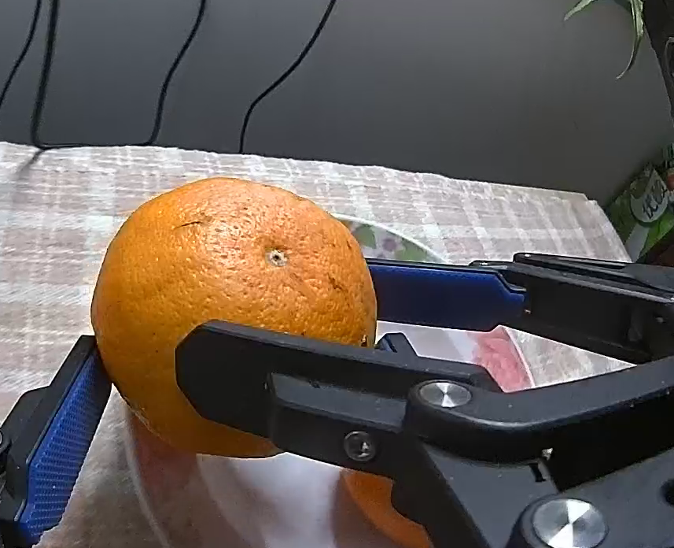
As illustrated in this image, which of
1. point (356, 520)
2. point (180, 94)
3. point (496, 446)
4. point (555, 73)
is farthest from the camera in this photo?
point (555, 73)

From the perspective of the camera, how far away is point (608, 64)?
476 mm

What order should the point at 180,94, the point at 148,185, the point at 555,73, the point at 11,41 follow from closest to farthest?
the point at 148,185, the point at 11,41, the point at 180,94, the point at 555,73

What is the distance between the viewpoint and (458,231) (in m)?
0.313

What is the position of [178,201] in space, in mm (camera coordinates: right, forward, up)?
(-35, 104, 16)

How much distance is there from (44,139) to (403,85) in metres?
0.330

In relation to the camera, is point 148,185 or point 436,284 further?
point 148,185

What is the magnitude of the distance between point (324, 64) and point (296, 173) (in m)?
0.157

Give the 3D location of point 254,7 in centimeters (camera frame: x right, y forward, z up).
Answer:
(-5.6, 31.7, 19.7)

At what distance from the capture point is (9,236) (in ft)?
0.564

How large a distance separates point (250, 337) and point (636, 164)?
0.831m

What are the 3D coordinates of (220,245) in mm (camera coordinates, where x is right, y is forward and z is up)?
(-24, 97, 6)

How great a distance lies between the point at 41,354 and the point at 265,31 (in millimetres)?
292

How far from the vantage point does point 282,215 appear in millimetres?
109

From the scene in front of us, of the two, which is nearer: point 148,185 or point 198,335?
point 198,335

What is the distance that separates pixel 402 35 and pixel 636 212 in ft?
1.971

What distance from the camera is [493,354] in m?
0.223

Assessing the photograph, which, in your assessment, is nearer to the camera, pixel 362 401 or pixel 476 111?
pixel 362 401

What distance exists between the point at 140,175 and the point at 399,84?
0.285m

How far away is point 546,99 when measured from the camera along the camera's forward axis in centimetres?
49.8

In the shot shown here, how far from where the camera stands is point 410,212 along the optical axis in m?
0.300

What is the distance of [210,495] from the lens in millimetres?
140

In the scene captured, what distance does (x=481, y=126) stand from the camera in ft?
1.656
